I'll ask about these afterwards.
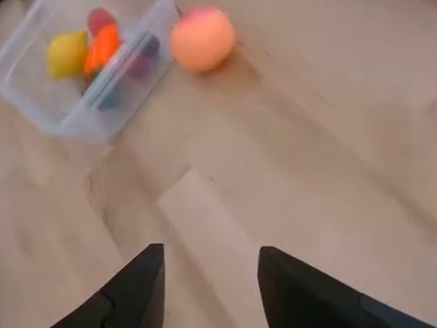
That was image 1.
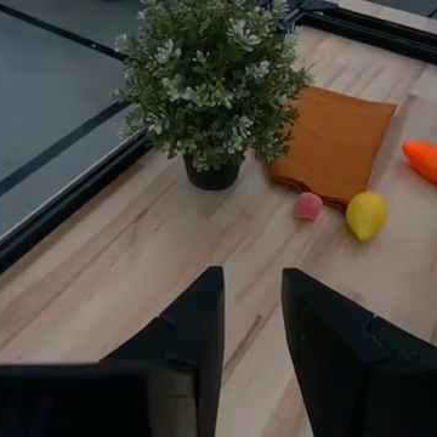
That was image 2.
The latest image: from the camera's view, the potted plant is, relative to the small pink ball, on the left.
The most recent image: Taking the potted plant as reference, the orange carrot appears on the right side in the photo.
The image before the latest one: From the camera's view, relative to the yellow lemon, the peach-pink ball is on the right.
